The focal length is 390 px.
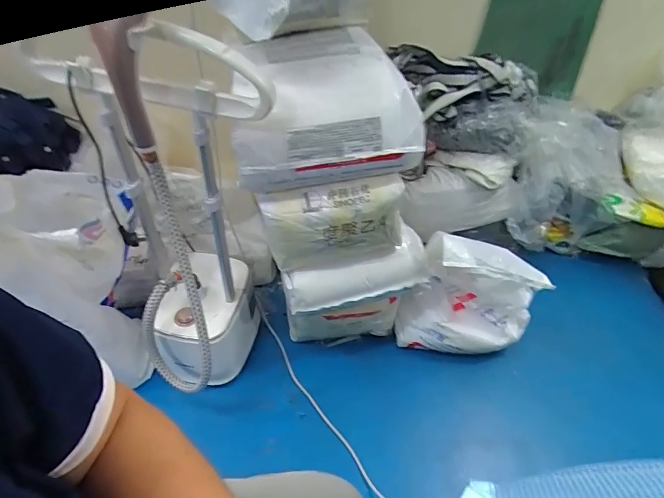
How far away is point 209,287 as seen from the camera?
40.54 inches

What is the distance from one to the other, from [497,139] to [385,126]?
488 millimetres

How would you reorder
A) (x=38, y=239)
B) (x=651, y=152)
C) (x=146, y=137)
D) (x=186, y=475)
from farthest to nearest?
1. (x=651, y=152)
2. (x=38, y=239)
3. (x=146, y=137)
4. (x=186, y=475)

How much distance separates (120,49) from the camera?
543 mm

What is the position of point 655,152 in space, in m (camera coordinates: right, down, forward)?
(1.088, -0.326, 1.329)

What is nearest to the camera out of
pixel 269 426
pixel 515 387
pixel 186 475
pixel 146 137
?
pixel 186 475

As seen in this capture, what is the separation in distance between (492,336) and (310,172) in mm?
740

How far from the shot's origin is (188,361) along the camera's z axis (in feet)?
3.284

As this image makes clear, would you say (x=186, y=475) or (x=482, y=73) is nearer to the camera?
(x=186, y=475)

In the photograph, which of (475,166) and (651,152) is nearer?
(475,166)

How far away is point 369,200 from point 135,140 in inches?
17.91

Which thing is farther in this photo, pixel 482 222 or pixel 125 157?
pixel 482 222

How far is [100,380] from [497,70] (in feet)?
4.008

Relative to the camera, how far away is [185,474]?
0.296 m

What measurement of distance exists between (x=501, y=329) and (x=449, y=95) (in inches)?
25.89

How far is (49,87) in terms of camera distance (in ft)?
2.948

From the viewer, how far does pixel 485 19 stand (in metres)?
1.215

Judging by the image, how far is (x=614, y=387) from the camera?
1538 millimetres

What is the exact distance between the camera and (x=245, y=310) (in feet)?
3.450

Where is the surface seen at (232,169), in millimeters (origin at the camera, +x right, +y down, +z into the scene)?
(-278, -223, 1102)

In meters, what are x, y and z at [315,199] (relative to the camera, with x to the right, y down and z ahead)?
(-0.034, -0.103, 0.821)

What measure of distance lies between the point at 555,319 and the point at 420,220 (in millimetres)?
929

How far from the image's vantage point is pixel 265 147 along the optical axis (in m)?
0.716
